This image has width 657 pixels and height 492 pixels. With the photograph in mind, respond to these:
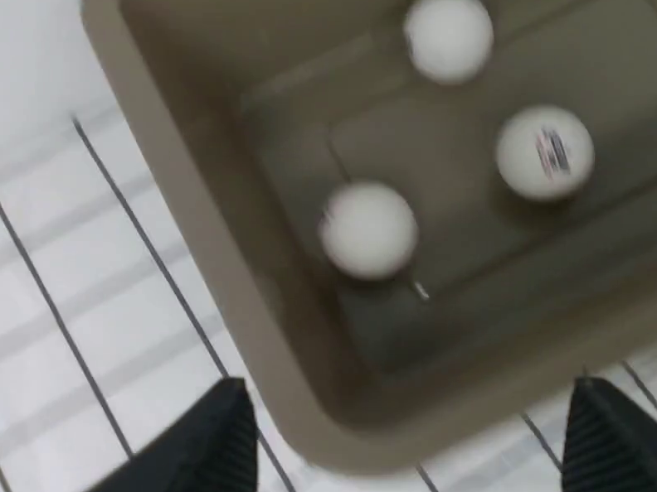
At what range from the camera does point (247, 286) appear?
0.795 ft

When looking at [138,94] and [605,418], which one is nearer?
[605,418]

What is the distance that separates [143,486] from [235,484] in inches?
0.77

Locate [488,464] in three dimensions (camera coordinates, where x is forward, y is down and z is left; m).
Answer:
(0.298, 0.088, -0.064)

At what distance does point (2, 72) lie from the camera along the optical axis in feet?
1.01

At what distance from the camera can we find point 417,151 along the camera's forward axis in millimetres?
348

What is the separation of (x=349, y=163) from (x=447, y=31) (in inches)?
2.91

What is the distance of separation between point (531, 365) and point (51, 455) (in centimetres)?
20.5

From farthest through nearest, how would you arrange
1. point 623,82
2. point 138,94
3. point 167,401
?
point 623,82
point 167,401
point 138,94

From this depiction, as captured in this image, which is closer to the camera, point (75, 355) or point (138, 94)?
point (138, 94)

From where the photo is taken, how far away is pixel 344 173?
34.8 cm

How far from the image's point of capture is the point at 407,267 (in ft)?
1.08

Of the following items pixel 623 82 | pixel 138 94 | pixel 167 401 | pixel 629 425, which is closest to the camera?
pixel 629 425

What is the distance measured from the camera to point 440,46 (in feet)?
1.07

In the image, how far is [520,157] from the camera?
31.4 centimetres

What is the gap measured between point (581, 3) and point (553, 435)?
0.698 ft

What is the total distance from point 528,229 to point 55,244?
212 millimetres

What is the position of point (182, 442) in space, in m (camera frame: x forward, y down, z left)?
(0.094, 0.024, 0.018)

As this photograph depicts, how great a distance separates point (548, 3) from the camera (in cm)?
36.7

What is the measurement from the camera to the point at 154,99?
266 mm

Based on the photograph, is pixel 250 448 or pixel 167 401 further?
pixel 167 401

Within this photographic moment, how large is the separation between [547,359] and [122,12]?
7.47 inches

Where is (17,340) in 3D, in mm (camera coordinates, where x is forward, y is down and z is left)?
(337, 41, 132)
